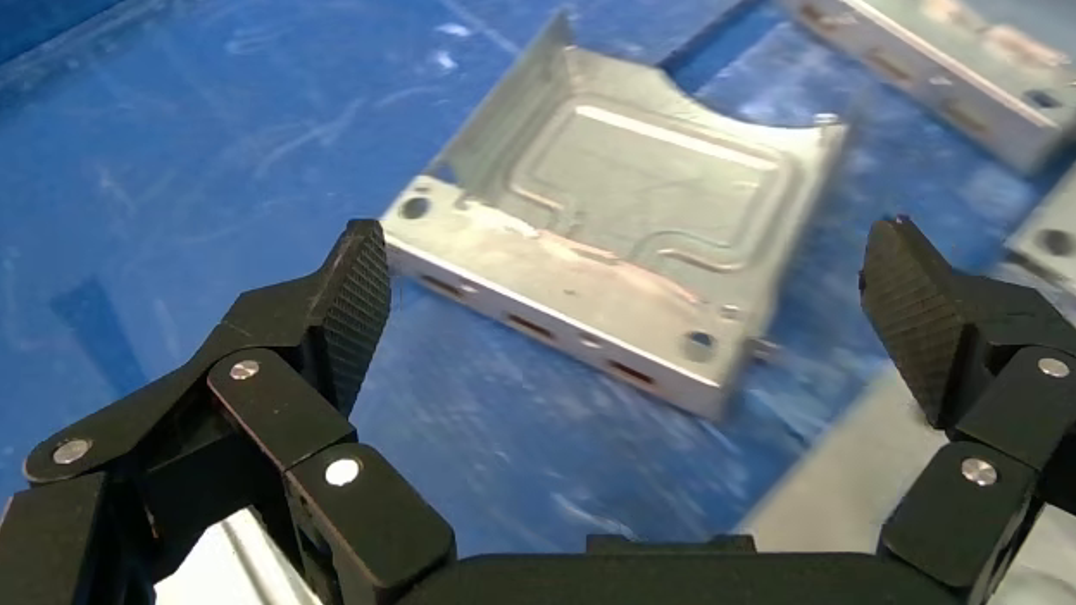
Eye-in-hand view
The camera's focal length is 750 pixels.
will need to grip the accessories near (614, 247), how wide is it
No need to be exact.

110 millimetres

